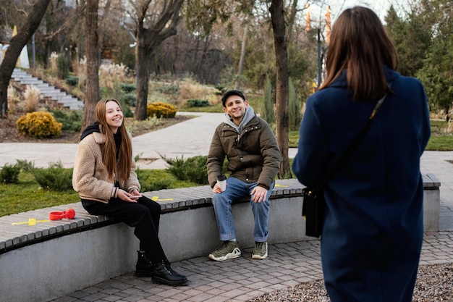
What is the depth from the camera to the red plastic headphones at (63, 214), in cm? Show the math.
Opposite edges: (48, 215), (75, 213)
Actual size across the line of sight ~ 20.0 cm
Size in the image = sqrt((75 - 48)**2 + (215 - 213)**2) = 27 px
Focal length ~ 620 px
Depth = focal length * actual size / size in the image = 620 * 20.0 / 27 = 459.3 cm
